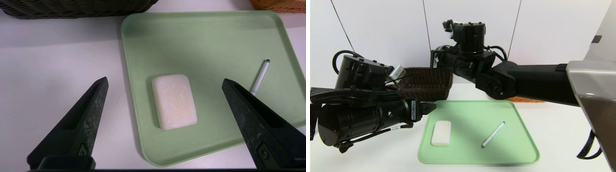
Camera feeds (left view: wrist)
[request] Is the white rounded block located at (174, 101)'s width under 2.8 cm?
A. No B. Yes
[reply] A
[request] The smooth green tray located at (215, 38) vs the white rounded block located at (174, 101), which is nearer the lens?
A. the smooth green tray B. the white rounded block
[reply] B
